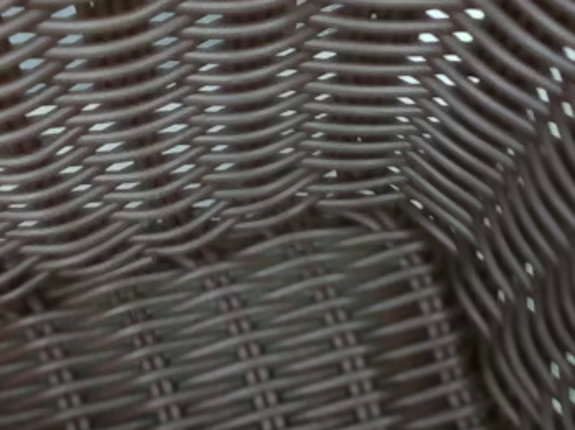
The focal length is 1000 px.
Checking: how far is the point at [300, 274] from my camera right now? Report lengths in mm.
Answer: 243
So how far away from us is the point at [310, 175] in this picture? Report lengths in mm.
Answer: 233
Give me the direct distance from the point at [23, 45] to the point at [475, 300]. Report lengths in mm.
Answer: 114
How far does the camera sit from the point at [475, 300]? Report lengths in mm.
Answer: 230
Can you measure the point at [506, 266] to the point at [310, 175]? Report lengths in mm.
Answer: 50
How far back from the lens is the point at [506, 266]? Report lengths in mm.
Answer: 218
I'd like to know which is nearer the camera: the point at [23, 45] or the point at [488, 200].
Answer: point at [23, 45]
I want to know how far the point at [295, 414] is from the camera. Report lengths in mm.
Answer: 233
